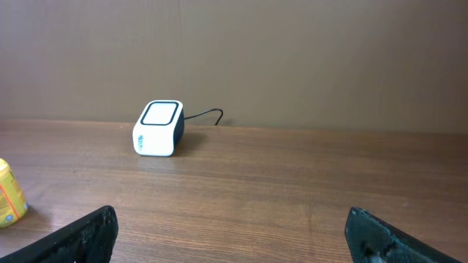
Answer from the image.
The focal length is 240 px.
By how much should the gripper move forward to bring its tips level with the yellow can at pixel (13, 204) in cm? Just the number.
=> 19.0
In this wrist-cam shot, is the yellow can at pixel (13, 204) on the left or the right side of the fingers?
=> left
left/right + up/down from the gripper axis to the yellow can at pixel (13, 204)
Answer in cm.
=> left 31.6, then down 16.6
